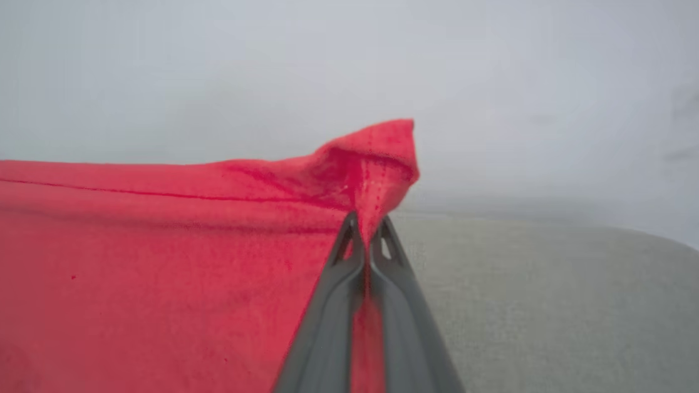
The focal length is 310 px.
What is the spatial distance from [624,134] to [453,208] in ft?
0.880

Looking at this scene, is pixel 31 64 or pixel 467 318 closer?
pixel 467 318

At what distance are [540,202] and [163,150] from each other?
0.689 m

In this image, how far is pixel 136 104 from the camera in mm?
533

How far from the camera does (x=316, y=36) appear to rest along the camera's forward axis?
1.303 feet

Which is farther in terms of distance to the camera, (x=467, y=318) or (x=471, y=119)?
(x=471, y=119)

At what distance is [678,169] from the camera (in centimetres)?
41.5

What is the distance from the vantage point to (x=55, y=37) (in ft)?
1.550

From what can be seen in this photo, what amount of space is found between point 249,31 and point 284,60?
5.4 cm

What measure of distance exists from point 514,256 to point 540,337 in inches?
3.56

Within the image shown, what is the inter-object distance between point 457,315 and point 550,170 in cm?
31.5

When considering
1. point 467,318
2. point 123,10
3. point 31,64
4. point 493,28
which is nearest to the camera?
point 467,318

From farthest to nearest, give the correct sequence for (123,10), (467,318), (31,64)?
(31,64)
(123,10)
(467,318)

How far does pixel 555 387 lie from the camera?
0.233 metres

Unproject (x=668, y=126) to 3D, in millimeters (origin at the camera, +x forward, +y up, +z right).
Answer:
(378, 96, 430)

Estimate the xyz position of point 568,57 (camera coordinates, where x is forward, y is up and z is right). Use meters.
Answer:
(0.352, 0.168, 0.263)

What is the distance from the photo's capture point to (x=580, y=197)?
0.482 m

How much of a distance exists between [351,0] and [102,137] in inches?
21.79

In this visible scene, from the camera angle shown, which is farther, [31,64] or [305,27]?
[31,64]

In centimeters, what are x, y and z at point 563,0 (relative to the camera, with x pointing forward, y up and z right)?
(31.7, 21.3, 23.2)

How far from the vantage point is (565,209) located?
0.504 metres

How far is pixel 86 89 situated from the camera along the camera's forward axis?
531 millimetres

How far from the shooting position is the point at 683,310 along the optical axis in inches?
10.36
